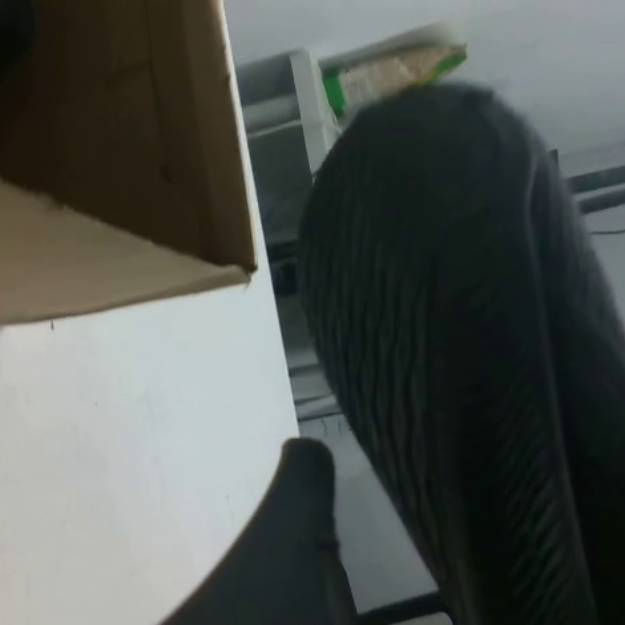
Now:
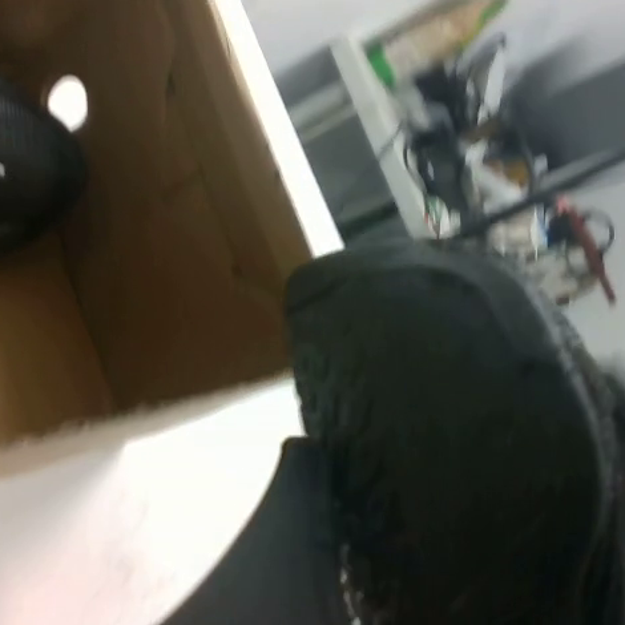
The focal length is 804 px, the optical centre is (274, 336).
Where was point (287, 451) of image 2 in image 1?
on the gripper
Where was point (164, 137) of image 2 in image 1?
[122, 18]
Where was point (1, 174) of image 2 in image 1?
out of view
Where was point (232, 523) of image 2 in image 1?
[97, 439]
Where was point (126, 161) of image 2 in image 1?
[78, 34]
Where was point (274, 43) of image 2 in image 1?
[239, 36]
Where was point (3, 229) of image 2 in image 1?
out of view
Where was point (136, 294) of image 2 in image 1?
[55, 171]
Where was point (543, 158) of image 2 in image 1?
hidden
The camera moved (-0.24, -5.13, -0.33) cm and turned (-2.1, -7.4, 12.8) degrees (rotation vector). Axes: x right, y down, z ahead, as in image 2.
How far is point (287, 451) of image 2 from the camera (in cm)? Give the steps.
Match in image 1: it moves with the camera, so can't triangulate
Depth ≈ 10.6 cm
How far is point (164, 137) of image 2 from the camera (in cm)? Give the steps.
Match in image 1: (122, 18)
Lens distortion: small
Corrected for the turn = (122, 18) rotated by (2.1, 7.4, -12.8) degrees = (156, 21)
Shift in y = 21 − 137 = -116 px
Pixels from centre = 21 − 336 = -315 px
Depth = (focal length × move down − pixels from centre × move ahead) ÷ shift = (804 × (-5.13) − (-315) × (-0.33)) ÷ (-116) = (-4124.52 − 103.95) ÷ (-116) = -4228.47 ÷ (-116) = 36.5 cm
